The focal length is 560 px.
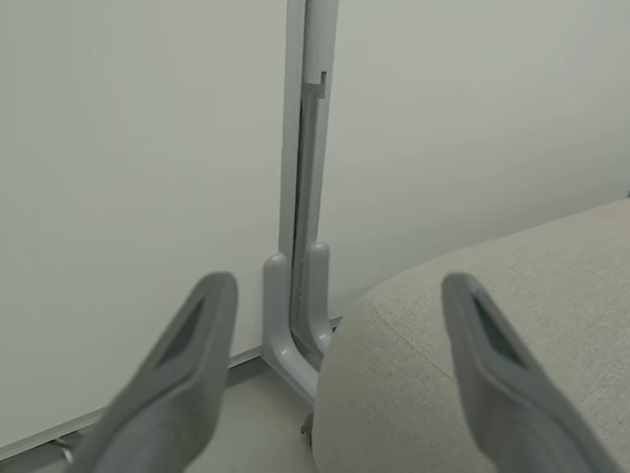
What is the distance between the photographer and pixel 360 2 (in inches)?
28.72

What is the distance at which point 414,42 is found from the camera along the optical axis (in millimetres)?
807

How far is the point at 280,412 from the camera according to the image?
88.0 cm

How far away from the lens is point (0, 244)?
0.61 m

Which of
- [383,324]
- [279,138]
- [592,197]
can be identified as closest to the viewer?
[383,324]

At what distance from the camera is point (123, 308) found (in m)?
0.72

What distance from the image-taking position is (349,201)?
2.865 feet

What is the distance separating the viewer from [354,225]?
0.90m

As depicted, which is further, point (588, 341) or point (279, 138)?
point (279, 138)

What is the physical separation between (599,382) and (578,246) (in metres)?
0.25

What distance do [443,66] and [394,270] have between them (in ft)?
1.20

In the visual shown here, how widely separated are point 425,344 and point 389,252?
484mm

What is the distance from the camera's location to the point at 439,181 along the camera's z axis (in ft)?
3.19

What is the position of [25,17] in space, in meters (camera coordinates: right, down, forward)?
(-0.268, -0.204, 0.539)

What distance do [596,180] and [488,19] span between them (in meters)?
0.63

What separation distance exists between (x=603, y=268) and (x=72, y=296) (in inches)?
23.91

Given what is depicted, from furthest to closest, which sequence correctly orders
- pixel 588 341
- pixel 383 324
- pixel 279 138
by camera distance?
pixel 279 138, pixel 383 324, pixel 588 341

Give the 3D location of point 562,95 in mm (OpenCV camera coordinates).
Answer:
(486, -278, 1066)

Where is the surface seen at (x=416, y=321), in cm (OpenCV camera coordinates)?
(9.8, 8.2, 52.7)

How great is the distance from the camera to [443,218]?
1.02 metres

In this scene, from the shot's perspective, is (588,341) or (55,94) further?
(55,94)

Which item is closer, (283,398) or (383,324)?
(383,324)

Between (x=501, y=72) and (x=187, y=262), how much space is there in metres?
0.61
